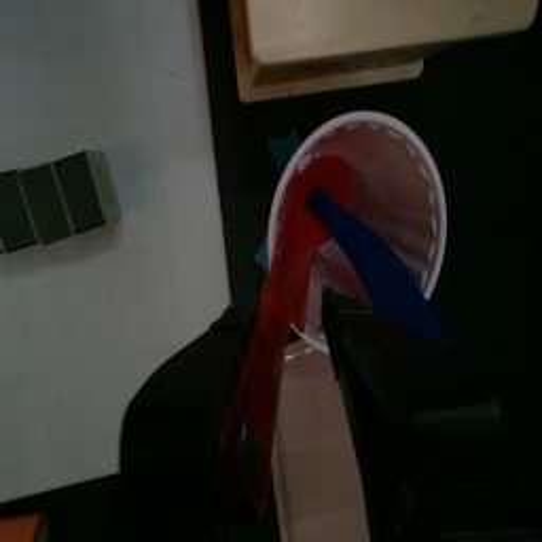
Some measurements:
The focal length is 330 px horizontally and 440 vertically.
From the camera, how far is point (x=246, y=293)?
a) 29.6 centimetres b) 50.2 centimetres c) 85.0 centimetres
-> a
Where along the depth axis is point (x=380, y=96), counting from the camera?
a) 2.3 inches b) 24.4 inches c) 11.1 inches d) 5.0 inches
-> c
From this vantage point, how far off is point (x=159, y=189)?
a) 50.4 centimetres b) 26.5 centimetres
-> b
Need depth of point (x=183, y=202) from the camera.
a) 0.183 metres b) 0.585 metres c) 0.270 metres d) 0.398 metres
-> c
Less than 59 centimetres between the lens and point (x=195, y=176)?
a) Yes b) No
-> a
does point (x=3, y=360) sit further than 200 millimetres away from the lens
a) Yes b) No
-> a
